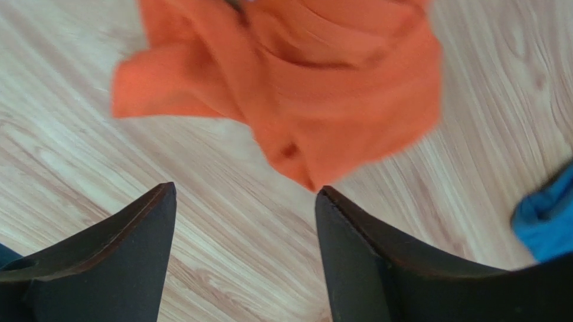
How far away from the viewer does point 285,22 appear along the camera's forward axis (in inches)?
8.05

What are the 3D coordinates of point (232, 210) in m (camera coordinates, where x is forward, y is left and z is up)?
(0.281, 0.041, -0.037)

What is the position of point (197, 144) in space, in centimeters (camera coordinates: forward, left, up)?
(24.4, 5.9, 1.1)

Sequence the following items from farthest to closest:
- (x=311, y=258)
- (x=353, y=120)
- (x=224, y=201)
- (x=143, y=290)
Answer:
(x=311, y=258), (x=224, y=201), (x=353, y=120), (x=143, y=290)

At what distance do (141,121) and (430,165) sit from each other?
22.0 centimetres

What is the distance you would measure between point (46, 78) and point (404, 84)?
20.3cm

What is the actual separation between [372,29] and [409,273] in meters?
0.17

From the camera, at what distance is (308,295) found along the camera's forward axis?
1.165 feet

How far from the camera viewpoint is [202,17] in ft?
0.64

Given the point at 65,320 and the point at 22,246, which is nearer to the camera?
the point at 65,320

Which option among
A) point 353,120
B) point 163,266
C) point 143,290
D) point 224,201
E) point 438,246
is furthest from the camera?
point 438,246

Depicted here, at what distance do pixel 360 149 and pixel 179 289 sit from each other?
0.613ft

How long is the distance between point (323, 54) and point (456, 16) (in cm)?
10.1

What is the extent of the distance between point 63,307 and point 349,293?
6.8 centimetres

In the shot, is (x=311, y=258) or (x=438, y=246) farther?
(x=438, y=246)

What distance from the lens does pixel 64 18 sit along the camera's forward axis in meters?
0.18

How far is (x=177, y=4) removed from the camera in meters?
0.19

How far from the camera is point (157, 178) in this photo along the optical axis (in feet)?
0.82

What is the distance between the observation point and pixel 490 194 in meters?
0.35

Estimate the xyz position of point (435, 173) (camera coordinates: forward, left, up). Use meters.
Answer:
(0.318, -0.117, -0.010)

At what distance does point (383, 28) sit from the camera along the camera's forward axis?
0.682 feet

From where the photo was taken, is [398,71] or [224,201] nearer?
[398,71]

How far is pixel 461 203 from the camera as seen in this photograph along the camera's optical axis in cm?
34.5
